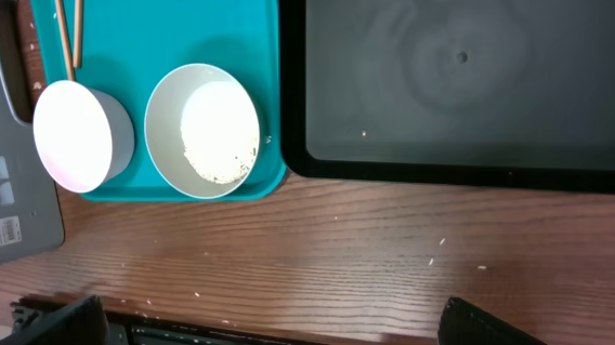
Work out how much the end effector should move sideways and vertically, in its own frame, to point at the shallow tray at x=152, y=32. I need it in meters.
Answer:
0.126 m left and 0.067 m up
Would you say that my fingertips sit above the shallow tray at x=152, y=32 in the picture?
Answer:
no
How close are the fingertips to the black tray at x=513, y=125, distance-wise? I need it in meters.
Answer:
0.260 m
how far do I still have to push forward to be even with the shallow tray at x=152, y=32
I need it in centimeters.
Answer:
32.6 cm
